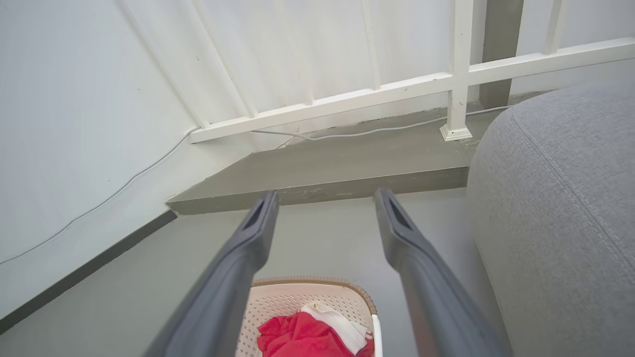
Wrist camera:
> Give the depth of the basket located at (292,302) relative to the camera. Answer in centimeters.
47
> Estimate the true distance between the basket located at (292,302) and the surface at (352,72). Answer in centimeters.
76
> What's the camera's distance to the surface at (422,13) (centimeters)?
73
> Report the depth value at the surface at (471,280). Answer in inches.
18
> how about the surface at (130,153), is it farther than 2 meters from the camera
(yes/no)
No
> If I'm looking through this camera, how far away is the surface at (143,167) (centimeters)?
81
